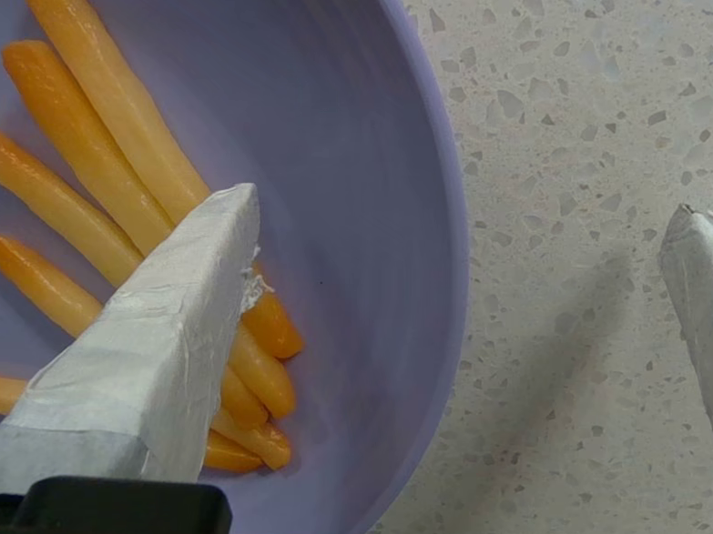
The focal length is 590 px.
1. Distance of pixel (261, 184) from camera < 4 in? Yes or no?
No.
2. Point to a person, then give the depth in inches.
This image doesn't seem to have a person in it.
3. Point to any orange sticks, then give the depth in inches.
(95, 157), 5 in
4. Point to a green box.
There isn't a green box in this view.
